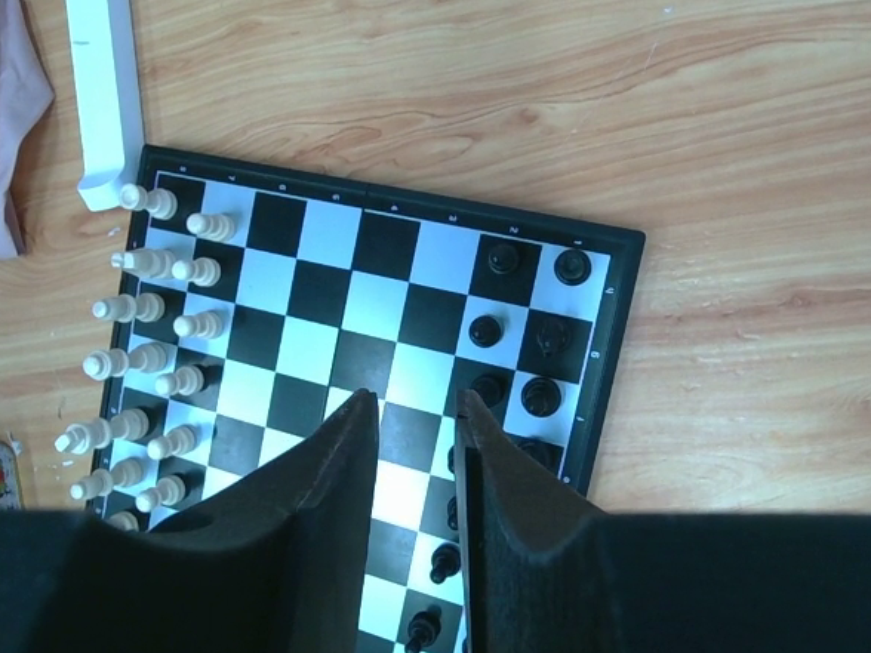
Are the gripper fingertips closer than 8 cm to the small black pawn near (443,569)? (Y/N)
N
Does the end effector need a leftward or rightward shift to align with the board near (351,292)?
left
